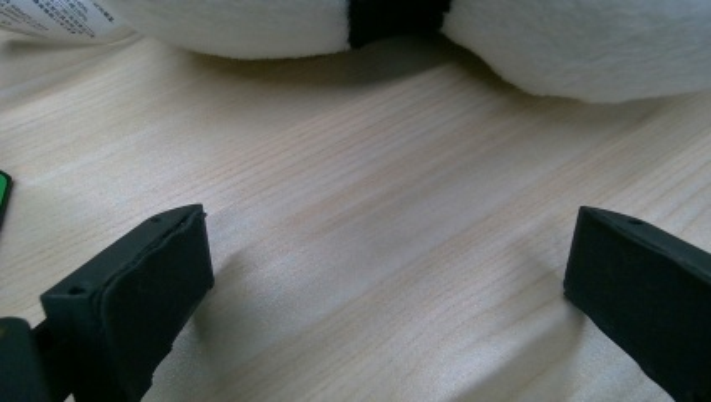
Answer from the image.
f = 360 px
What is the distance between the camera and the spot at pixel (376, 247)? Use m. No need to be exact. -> 0.10
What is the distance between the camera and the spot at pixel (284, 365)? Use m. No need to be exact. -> 0.09
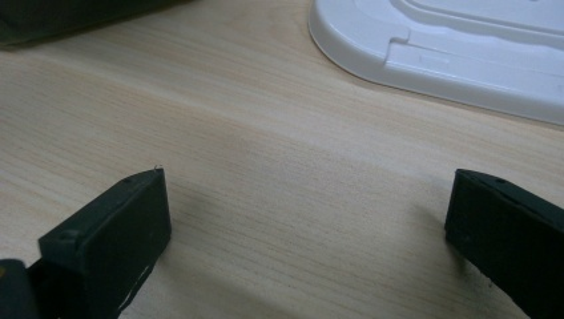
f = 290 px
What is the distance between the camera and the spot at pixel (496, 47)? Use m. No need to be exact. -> 0.13
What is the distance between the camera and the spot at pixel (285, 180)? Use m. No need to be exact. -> 0.11
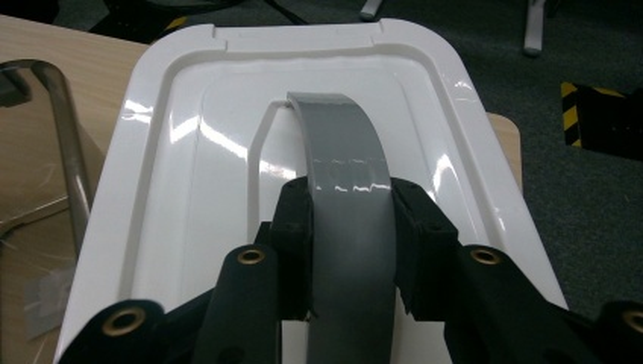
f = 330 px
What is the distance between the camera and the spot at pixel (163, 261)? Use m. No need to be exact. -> 0.16
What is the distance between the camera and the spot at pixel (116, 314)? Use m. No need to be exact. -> 0.06
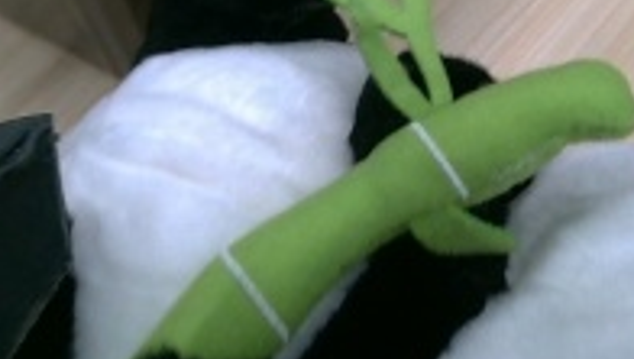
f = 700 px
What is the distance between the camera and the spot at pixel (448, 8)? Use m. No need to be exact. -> 0.29
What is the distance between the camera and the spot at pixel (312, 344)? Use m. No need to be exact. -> 0.13
